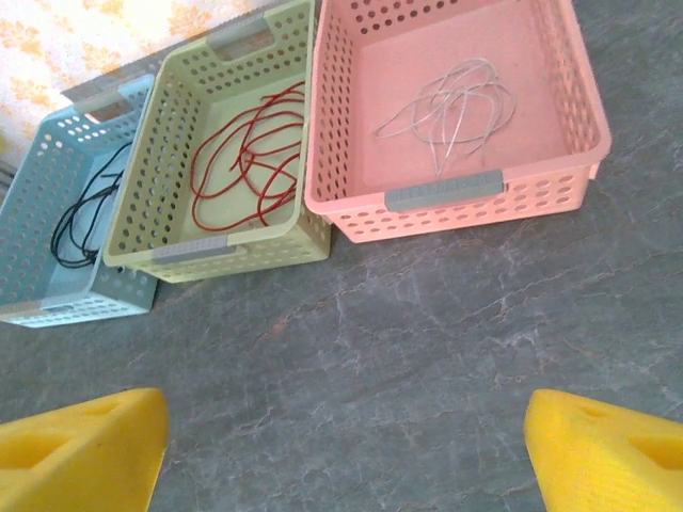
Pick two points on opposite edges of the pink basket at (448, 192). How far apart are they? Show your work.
Real size ≈ 22.0 cm
Edge pixels: (311, 121), (606, 121)
Size in the image = 606 − 311 = 295 px
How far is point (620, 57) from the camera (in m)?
0.368
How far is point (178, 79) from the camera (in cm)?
52.0
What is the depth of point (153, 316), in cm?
45.0
